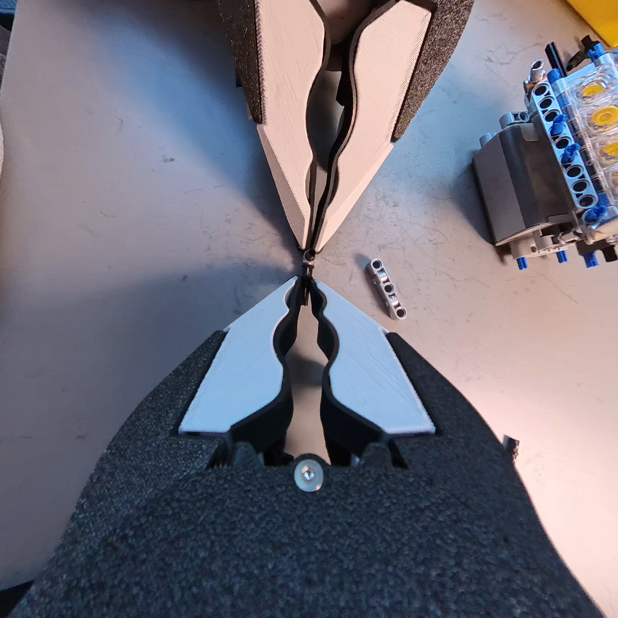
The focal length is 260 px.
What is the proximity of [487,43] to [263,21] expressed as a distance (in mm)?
218

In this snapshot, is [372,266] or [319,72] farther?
[372,266]

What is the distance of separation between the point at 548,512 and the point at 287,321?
20.2cm

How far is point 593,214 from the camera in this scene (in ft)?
0.383

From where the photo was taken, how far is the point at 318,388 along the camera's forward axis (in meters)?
0.148

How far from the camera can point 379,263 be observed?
15.7 cm

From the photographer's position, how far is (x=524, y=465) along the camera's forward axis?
6.27 inches

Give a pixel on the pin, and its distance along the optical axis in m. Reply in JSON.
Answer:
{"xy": [307, 267], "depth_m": 0.151}

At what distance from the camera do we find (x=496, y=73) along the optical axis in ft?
0.656

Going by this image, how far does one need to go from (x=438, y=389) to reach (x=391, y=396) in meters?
0.014

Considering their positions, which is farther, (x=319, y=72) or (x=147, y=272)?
(x=147, y=272)

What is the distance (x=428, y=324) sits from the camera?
6.43 inches

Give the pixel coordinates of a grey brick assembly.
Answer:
(548, 160)

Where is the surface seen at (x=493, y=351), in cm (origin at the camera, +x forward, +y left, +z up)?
(16.7, -11.9, -2.7)

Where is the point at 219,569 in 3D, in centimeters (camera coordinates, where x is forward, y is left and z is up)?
(4.0, 1.4, -4.1)

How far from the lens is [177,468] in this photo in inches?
2.22

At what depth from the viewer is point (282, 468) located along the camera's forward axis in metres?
0.054

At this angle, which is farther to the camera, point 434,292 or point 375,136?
point 434,292
